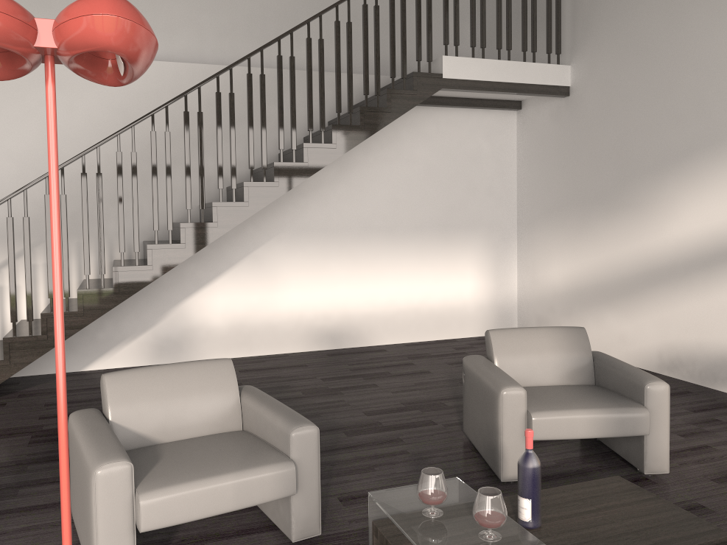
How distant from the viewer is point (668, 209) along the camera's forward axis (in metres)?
5.69

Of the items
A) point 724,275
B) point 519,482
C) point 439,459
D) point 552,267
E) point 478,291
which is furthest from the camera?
point 478,291

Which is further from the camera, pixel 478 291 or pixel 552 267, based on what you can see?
pixel 478 291

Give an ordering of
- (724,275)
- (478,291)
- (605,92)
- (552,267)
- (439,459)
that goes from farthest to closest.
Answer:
(478,291), (552,267), (605,92), (724,275), (439,459)

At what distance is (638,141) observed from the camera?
5.97m

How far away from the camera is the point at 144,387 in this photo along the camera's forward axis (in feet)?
10.3

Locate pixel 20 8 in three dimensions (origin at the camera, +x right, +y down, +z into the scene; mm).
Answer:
(-523, -402, 977)

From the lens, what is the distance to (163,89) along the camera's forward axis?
6357mm

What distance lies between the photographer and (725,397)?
16.8 feet

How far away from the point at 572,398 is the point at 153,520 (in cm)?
229

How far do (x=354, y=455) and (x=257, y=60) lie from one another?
5.28m

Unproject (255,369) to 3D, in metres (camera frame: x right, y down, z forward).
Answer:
(-1.04, 0.93, 6.28)

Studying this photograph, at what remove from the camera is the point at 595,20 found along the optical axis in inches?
252

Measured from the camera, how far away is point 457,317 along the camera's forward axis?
25.2 feet

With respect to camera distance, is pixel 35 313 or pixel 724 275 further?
pixel 35 313

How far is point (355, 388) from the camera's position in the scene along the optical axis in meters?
5.54

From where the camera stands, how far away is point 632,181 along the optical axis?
607 centimetres

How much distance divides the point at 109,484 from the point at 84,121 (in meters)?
4.62

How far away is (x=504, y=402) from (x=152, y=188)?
3498 millimetres

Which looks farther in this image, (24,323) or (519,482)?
(24,323)

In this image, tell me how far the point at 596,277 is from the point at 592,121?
61.9 inches

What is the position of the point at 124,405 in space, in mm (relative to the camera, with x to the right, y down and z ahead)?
(-1124, 623, 3083)

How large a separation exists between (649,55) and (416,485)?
15.7ft
